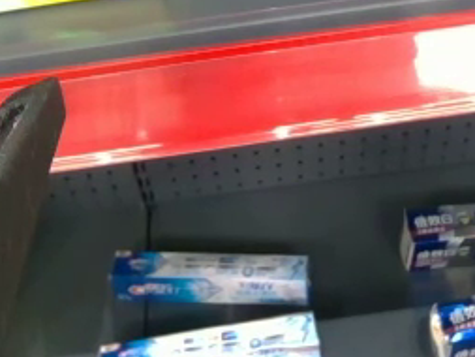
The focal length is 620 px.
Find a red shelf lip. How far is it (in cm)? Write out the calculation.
Position in the image: (184, 102)
Endpoints: (394, 24), (408, 119)
Size in the image = sqrt((408 - 394)^2 + (119 - 24)^2) = 96 px
Physical size: about 4.0 cm
Distance = focal length * physical size / size in the image = 620 * 4.0 / 96 = 25.8 cm
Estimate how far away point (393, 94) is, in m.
0.25
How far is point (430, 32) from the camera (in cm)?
24.9
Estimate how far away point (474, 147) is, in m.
0.71
